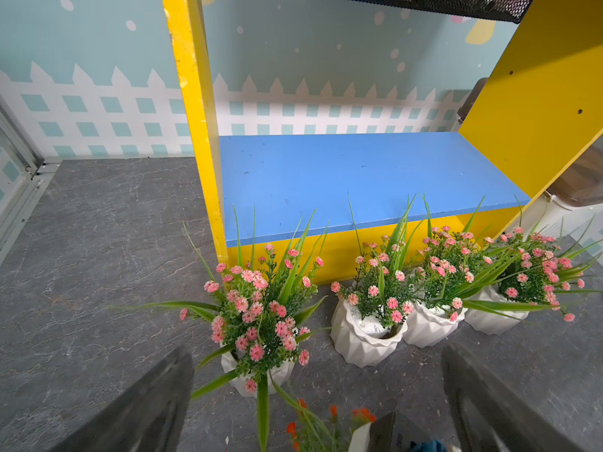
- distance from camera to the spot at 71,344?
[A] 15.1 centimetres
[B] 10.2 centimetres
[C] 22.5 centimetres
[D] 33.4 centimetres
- [D]
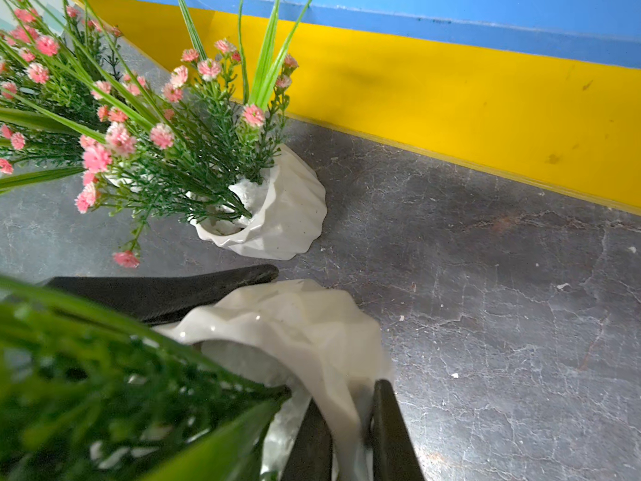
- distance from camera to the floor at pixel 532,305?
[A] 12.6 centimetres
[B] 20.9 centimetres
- [B]
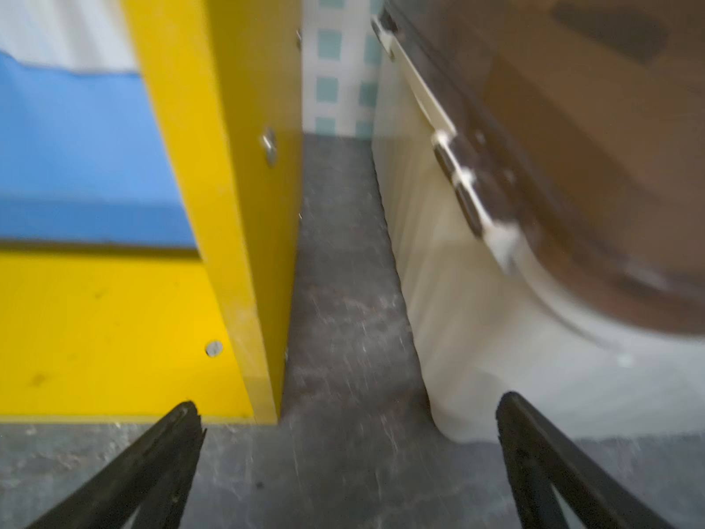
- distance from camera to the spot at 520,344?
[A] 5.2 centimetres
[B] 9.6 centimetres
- [B]
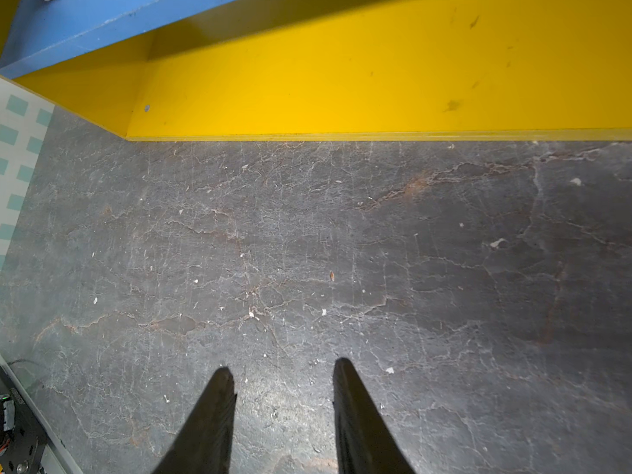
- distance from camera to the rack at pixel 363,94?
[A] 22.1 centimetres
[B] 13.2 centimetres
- [A]
